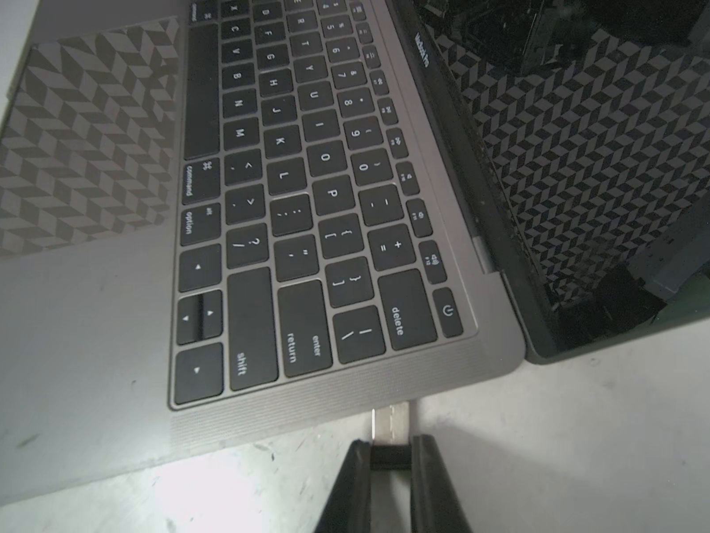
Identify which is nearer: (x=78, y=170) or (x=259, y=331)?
(x=259, y=331)

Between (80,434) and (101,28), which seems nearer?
(80,434)

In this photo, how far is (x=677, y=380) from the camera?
3.88 inches

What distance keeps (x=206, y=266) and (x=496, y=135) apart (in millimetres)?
136

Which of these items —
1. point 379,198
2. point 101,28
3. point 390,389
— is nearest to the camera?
point 390,389

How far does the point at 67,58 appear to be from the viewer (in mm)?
153

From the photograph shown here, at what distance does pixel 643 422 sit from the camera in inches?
3.76

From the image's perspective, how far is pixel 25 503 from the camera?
0.312ft

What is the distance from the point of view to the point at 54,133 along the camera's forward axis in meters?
0.14

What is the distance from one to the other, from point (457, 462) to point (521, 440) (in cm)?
2.2

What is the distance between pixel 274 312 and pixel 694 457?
141 millimetres

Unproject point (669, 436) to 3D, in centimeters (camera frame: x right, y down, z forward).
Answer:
(10.2, 5.1, 9.4)

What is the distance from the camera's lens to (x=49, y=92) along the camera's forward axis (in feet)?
0.48

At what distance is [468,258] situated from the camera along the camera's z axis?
0.11 metres

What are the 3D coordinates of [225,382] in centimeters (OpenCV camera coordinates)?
(-4.3, 3.6, 9.8)

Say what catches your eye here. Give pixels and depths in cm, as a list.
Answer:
- tiny wireless mouse receiver (390, 434): 9.4 cm
- slim dark-grey metal laptop (59, 323): 10.9 cm

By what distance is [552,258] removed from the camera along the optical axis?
0.385 ft

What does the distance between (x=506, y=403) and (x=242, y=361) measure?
0.09 m
